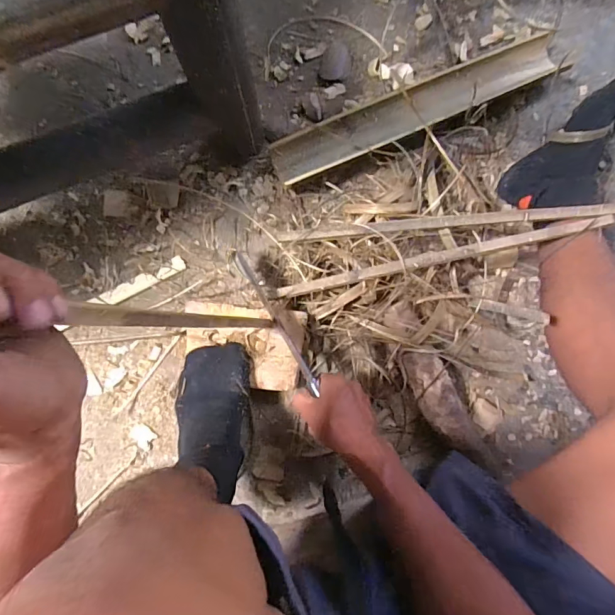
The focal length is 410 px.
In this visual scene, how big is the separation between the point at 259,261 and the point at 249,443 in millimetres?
270

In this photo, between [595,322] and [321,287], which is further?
[321,287]

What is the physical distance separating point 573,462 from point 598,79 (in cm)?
60.0

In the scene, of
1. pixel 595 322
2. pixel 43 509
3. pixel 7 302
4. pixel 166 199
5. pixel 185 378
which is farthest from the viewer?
pixel 166 199

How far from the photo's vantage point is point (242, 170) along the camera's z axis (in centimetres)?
62.3

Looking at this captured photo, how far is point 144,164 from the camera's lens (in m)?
0.61

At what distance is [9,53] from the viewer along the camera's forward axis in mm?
304

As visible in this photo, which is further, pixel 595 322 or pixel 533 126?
pixel 533 126

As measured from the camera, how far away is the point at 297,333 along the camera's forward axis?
573 millimetres

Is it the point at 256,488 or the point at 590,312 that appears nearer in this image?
the point at 590,312

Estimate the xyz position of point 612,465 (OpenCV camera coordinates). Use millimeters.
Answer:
(296, 154, 397)

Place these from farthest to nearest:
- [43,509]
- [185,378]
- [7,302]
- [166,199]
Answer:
1. [166,199]
2. [185,378]
3. [43,509]
4. [7,302]

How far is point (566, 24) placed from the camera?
65.9 cm

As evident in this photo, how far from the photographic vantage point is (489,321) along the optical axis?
0.62 metres

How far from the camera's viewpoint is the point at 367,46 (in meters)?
0.65

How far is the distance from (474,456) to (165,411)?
0.44 meters

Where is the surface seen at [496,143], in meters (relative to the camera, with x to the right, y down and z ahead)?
(0.298, -0.259, 0.646)

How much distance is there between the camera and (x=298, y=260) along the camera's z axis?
1.963ft

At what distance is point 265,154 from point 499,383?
49.9 centimetres

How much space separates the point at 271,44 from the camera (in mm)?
644

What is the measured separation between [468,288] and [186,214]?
0.45m

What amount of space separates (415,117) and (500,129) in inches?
6.11

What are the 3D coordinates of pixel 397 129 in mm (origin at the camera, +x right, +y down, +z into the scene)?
(132, -263, 604)
